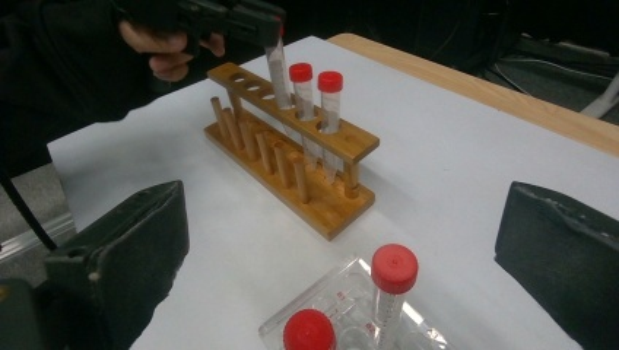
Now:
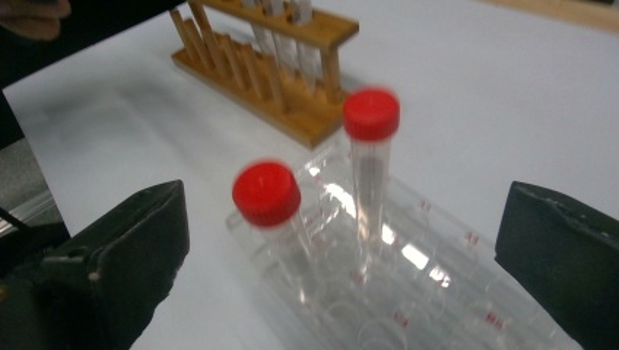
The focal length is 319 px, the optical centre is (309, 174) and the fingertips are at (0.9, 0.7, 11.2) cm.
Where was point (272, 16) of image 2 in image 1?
[303, 120]
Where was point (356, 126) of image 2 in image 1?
[382, 275]
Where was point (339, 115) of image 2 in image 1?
[355, 210]
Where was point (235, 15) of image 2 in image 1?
[270, 113]
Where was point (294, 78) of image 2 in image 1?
[315, 166]
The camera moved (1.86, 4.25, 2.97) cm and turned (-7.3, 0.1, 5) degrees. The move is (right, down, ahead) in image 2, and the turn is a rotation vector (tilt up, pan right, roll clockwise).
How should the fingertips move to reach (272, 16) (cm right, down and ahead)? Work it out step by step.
Match in image 1: (303, 120)
Lens distortion: small
With the camera's turn undone = (303, 120) rotated by (7.3, -0.1, -5) degrees = (296, 78)
Parallax in y = 78 - 16 = 62 px
Pixels from centre = 78 - 174 = -96 px
Depth = (focal length * move down - pixels from centre * move ahead) / parallax = (319 * 4.25 - (-96) * 2.97) / 62 = (1355.75 - (-285.12)) / 62 = 1640.87 / 62 = 26.5 cm
Right of the camera = (x - centre x) * depth / focal length = (272 - 309) * 26.5 / 319 = -3.1 cm
Down from the camera = (y - centre y) * depth / focal length = (16 - 174) * 26.5 / 319 = -13.1 cm
Offset = (right, down, depth) - fingertips = (-3.1, -13.1, 26.5) - (0.9, 0.7, 11.2) = (-4.0, -13.8, 15.3) cm
Is that point where the fingertips would close? no
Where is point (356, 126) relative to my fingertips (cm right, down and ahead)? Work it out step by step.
Match in image 1: (382, 275)
Lens distortion: small
With the camera's turn undone = (382, 275) rotated by (7.3, -0.1, -5) degrees = (386, 225)
Parallax in y = 225 - 126 = 99 px
Pixels from centre = 225 - 174 = 51 px
Depth = (focal length * move down - pixels from centre * move ahead) / parallax = (319 * 4.25 - 51 * 2.97) / 99 = (1355.75 - 151.47) / 99 = 1204.28 / 99 = 12.2 cm
Right of the camera = (x - centre x) * depth / focal length = (356 - 309) * 12.2 / 319 = 1.8 cm
Down from the camera = (y - centre y) * depth / focal length = (126 - 174) * 12.2 / 319 = -1.8 cm
Offset = (right, down, depth) - fingertips = (1.8, -1.8, 12.2) - (0.9, 0.7, 11.2) = (0.9, -2.5, 1.0) cm
Is that point where the fingertips would close? no
